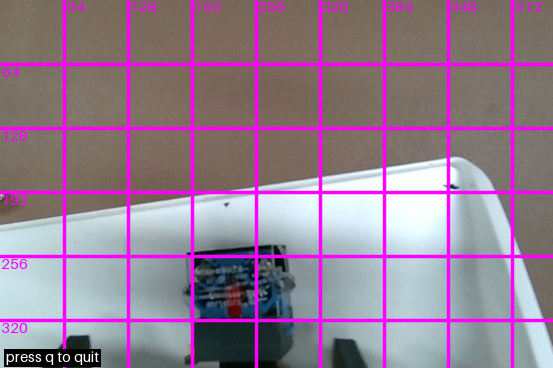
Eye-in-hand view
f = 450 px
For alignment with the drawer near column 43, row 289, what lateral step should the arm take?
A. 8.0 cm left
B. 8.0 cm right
A. 8.0 cm left

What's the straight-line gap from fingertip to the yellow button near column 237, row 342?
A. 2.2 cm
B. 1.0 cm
A. 2.2 cm

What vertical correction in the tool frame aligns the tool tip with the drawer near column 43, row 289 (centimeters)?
0.8 cm up.

